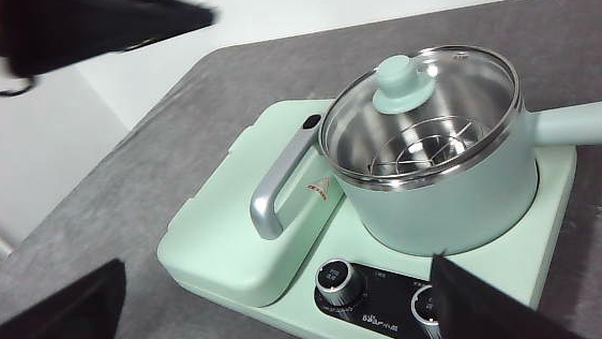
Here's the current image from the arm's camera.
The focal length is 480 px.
Input: How far does the arm still need to advance before the fingertips are even with the steamer at (440, 186)? Give it in m.
Output: 0.197
Input: How far sideways must you move the gripper to be aligned with the steamer at (440, 186)? Give it in m. Positive means left.
Output: -0.111
